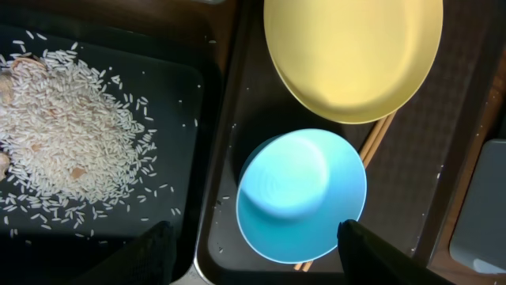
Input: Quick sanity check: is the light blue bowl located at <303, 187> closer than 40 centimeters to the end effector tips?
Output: Yes.
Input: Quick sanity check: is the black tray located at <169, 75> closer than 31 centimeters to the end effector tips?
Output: Yes.
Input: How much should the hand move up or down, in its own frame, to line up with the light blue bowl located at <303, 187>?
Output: Down: 8.3 centimeters.
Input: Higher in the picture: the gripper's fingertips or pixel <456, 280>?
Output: The gripper's fingertips.
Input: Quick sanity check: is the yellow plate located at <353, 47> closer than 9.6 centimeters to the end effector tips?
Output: No.
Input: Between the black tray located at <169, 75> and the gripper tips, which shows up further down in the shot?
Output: The gripper tips.
